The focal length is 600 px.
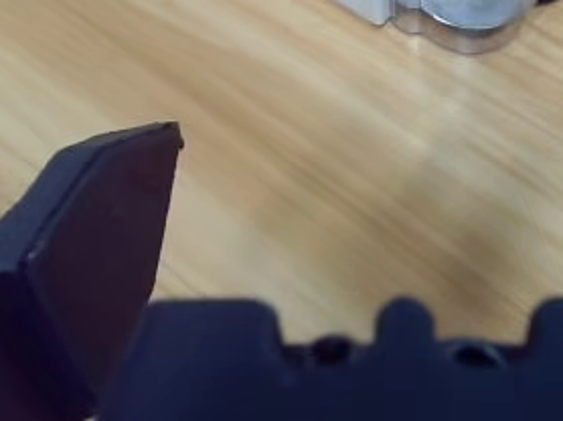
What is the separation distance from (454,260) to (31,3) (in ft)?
0.962

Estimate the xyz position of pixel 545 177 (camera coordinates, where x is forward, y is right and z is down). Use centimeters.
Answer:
(29.2, 13.5, -1.6)

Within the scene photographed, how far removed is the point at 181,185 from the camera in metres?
0.332

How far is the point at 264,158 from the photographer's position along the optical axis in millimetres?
327

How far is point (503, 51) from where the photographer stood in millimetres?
317

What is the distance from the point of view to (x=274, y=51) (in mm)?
346

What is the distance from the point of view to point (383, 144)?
316 millimetres

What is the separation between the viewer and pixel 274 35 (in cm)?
34.8

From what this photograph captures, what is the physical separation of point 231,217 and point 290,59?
0.096m

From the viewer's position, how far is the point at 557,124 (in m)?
0.299

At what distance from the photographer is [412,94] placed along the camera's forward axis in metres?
0.321

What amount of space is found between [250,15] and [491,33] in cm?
14.2

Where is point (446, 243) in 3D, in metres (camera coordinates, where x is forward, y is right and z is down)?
(0.293, 0.081, 0.017)

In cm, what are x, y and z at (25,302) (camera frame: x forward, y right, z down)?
(8.2, -3.1, 1.1)

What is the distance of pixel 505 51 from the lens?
12.48 inches
